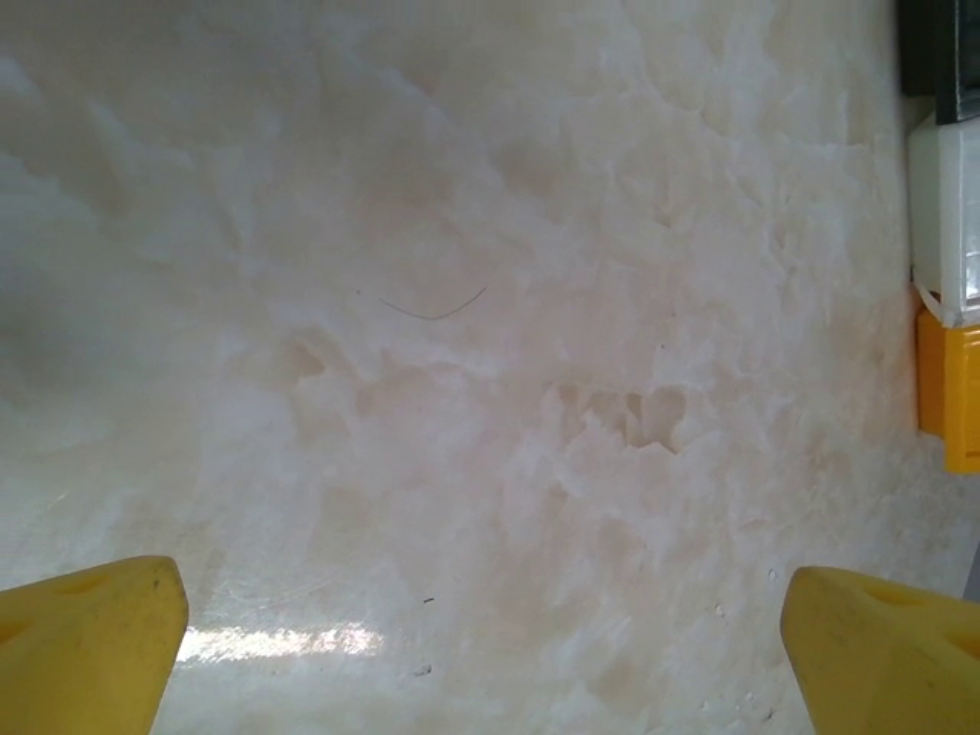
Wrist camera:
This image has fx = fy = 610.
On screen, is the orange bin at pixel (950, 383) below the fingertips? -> No.
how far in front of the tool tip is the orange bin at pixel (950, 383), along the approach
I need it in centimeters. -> Approximately 27cm.
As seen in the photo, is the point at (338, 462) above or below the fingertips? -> The point at (338, 462) appears above the fingertips in the photo.
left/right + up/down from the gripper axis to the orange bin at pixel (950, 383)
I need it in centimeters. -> It's 30cm to the right and 10cm down in the gripper's frame.
